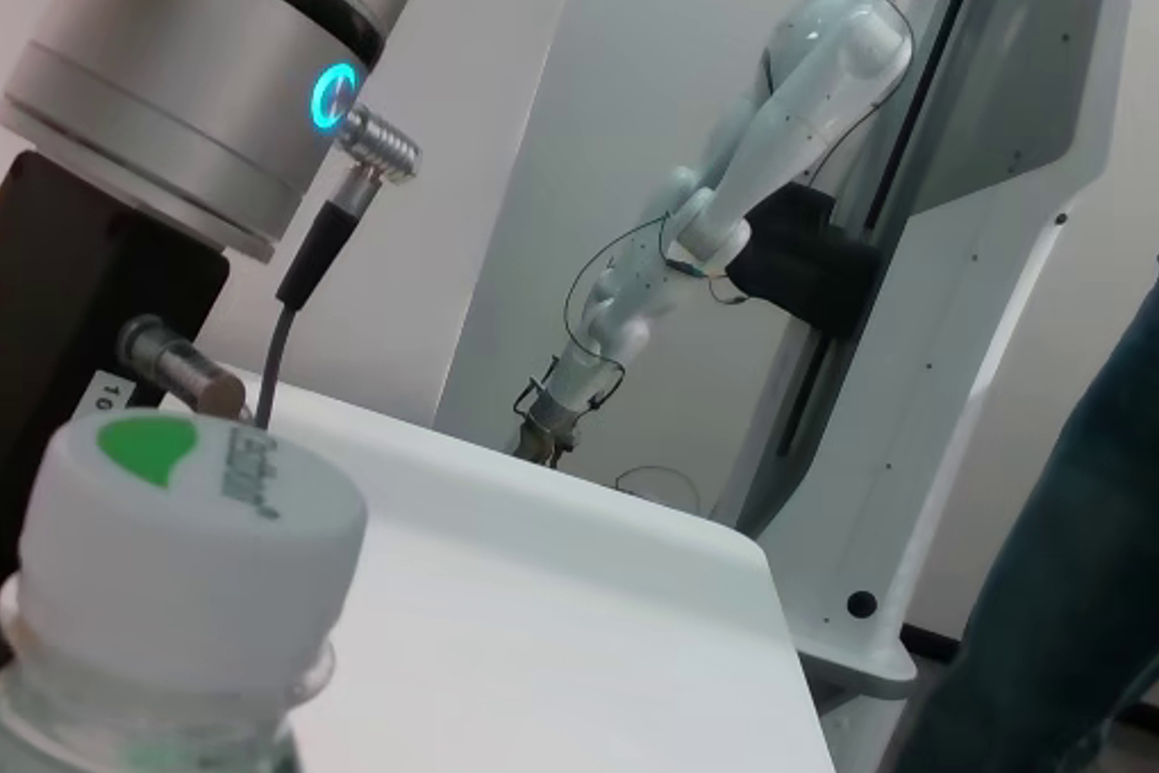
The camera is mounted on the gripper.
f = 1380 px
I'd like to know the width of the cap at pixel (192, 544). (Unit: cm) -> 3.1 centimetres.
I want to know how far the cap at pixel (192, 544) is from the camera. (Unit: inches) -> 5.0 inches.
